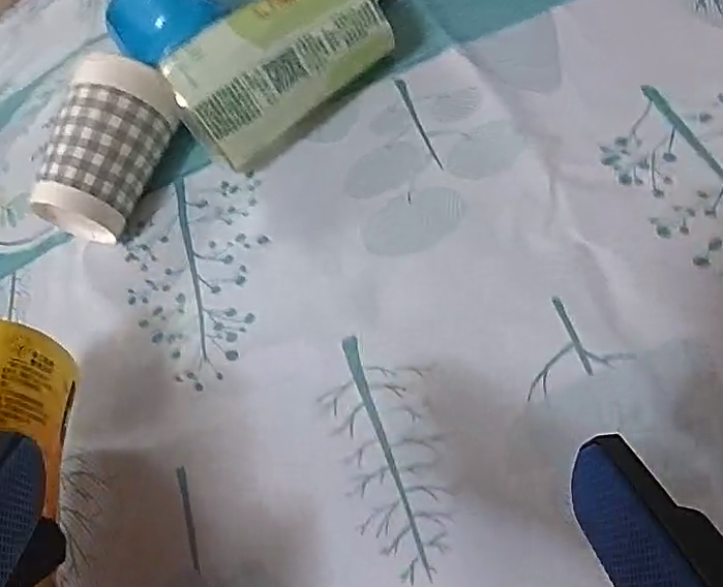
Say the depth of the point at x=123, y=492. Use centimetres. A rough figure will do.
26 cm
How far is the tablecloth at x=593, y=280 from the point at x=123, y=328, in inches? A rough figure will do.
9 in
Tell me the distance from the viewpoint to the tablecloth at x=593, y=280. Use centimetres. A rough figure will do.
23 cm
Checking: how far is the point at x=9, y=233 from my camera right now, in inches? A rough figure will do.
16 in
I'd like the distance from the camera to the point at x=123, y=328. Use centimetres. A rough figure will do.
31 cm
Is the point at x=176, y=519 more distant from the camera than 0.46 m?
no
